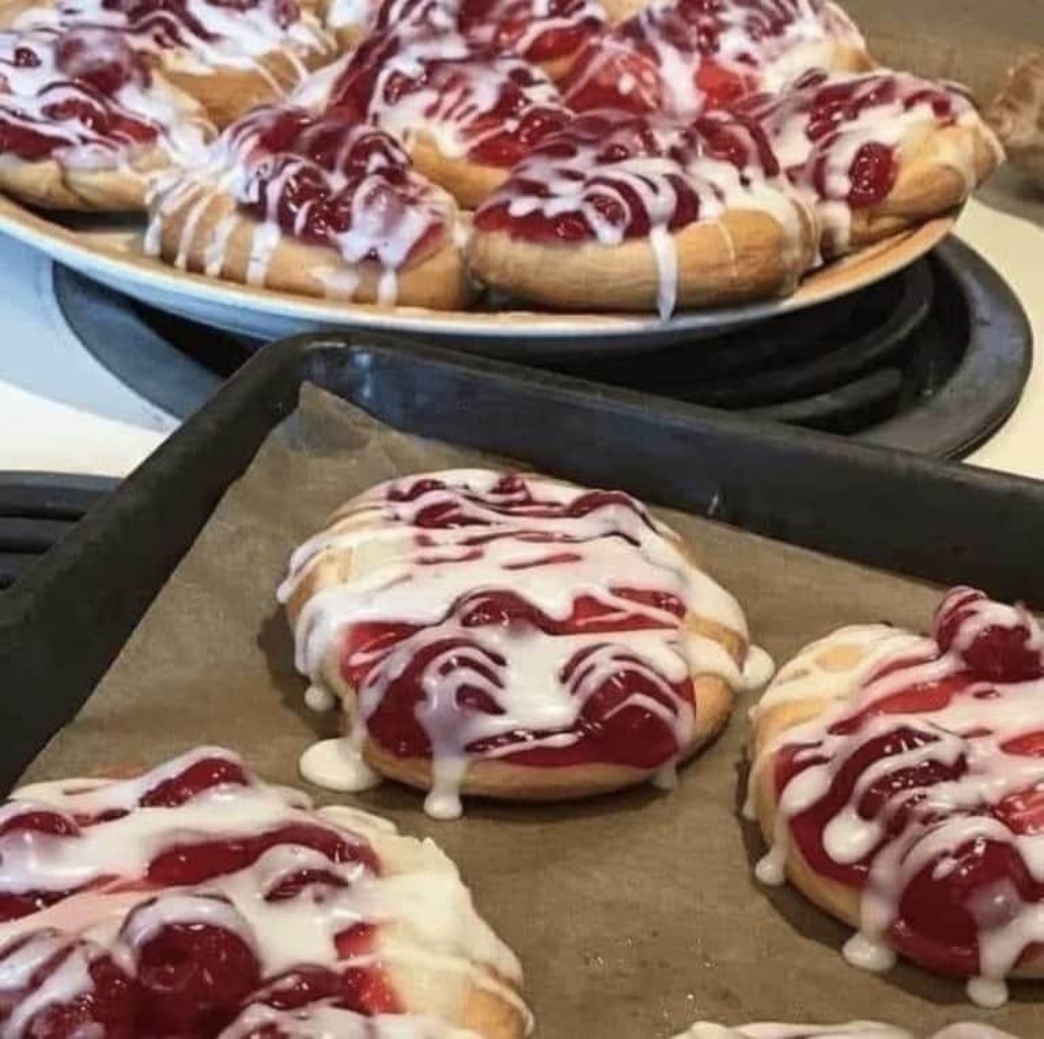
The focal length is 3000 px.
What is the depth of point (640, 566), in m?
0.61
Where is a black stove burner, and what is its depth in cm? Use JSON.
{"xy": [761, 369], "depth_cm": 73.6}
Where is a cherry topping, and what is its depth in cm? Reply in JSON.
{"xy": [190, 971], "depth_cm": 48.9}
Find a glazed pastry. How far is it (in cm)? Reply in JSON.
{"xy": [509, 641], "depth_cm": 58.0}
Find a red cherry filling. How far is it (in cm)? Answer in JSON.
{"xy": [464, 657], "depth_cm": 57.3}
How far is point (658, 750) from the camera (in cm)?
57.4
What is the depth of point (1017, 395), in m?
0.72
